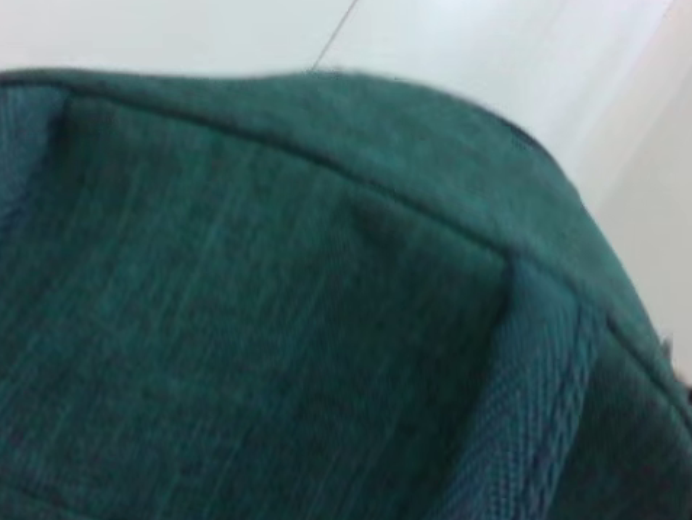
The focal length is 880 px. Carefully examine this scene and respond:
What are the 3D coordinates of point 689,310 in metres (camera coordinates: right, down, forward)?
(0.591, 0.086, 1.579)

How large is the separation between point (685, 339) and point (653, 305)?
75 mm

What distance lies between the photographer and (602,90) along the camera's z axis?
4.135 ft

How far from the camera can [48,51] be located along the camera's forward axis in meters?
0.465

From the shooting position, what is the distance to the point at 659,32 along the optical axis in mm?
1333

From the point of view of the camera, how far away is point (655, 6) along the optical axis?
1.239m

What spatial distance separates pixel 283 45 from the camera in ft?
2.039

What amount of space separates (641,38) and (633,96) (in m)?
0.153

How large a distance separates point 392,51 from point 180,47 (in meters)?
0.247

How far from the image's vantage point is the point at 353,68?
70.6 cm

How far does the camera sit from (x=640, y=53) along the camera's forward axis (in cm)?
131.1

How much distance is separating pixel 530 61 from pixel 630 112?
20.87 inches

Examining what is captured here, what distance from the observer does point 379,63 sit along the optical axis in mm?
733

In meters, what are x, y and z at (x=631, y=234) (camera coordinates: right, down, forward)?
(0.510, -0.046, 1.628)

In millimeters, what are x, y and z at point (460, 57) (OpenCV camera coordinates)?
(108, -192, 845)

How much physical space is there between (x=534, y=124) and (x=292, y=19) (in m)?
0.554

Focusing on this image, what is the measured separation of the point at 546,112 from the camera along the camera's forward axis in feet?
3.646

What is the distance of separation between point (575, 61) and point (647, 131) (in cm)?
57.8
